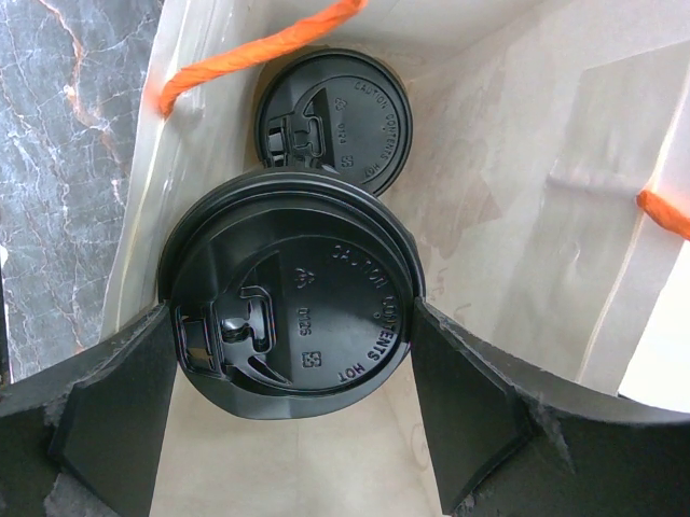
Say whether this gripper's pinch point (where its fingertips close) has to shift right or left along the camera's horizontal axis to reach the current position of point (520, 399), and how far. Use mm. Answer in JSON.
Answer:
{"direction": "right", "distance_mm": 44}

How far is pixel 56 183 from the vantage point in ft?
0.91

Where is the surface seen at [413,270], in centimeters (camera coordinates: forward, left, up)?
(15.1, -2.1, -0.4)

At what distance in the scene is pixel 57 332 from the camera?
30.0 cm

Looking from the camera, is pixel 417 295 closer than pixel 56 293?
Yes

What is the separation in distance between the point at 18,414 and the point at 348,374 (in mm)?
104

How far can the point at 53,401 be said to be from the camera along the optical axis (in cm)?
6.8

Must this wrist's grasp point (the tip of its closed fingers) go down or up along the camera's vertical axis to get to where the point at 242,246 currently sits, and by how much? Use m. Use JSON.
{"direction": "up", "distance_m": 0.021}

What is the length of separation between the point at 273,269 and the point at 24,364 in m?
0.26

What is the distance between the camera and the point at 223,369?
0.14 meters

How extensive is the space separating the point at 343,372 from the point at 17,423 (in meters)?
0.10

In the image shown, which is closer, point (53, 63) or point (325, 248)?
point (325, 248)

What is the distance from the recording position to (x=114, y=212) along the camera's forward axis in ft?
1.00

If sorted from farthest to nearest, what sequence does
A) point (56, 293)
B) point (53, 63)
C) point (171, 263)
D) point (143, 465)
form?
point (56, 293) → point (53, 63) → point (171, 263) → point (143, 465)

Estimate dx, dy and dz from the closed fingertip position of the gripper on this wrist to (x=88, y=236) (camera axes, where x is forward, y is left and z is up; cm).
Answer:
(14.9, 15.6, 3.2)

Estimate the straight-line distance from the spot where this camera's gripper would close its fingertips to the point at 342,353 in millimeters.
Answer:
20

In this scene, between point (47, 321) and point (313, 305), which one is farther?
point (47, 321)

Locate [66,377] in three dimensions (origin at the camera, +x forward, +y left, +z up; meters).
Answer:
(0.081, 0.052, -0.022)

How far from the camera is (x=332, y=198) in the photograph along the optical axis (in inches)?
5.52

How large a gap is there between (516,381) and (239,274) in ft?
0.26

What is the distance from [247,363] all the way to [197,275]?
3.3 cm

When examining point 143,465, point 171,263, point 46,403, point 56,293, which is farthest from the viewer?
point 56,293

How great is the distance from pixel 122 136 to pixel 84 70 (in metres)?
0.04

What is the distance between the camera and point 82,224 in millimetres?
293

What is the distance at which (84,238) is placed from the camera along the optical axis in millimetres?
295

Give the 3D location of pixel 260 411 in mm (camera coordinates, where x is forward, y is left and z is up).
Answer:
(151, 28, -51)

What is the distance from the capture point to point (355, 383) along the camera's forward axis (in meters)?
0.15
